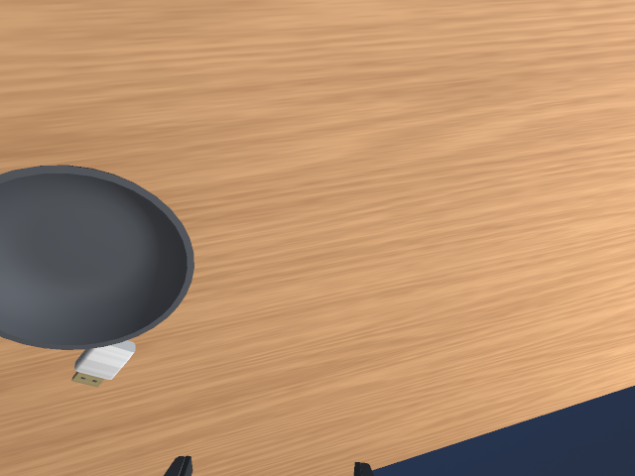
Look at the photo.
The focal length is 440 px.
pixel [304, 82] offset from the jaw tips along pointing direction = 4 inches
the bowl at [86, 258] horizontal side vs hand = left
sideways and up-down end effector shift to pixel [392, 2] = right 2 inches; up 5 inches
the plug lateral position vs fingertips = left 4 inches
in-plane offset from the gripper's centerline to pixel [304, 82] = right 0 inches; up 4 inches
tool tip to pixel [512, 279] = 10 inches
